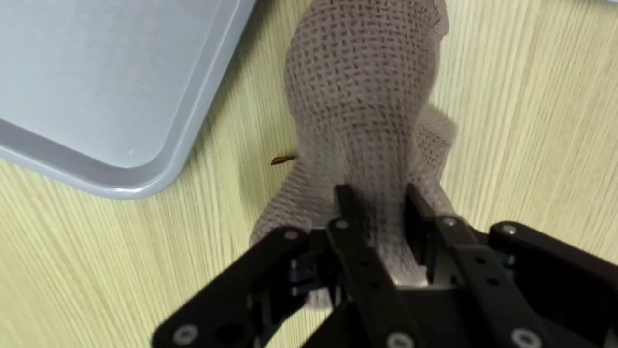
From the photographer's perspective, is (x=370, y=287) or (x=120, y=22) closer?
(x=370, y=287)

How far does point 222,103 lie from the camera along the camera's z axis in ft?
0.818

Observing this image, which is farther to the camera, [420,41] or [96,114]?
[96,114]

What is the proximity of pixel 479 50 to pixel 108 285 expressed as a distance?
370 millimetres

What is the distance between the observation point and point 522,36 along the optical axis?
0.229 metres

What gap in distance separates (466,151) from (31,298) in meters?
0.419

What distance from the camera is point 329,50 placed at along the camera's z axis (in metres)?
0.145

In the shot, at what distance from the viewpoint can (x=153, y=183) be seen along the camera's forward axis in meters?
0.261

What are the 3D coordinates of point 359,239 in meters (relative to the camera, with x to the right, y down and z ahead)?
(0.015, 0.021, 0.107)

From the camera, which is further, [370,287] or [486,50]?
[486,50]

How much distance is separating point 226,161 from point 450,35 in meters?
0.181

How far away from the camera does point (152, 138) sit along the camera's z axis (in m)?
0.259

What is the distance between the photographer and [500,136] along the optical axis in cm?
26.3

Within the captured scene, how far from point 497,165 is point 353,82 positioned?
18.5cm

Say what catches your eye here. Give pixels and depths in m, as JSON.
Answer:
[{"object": "gray tray", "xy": [106, 87], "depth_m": 0.240}, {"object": "brown cloth", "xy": [362, 87], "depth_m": 0.143}]

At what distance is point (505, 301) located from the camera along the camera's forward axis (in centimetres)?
8.0

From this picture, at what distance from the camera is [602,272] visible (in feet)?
0.318

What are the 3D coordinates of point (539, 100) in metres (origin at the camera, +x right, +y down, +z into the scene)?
(0.161, -0.049, 0.250)
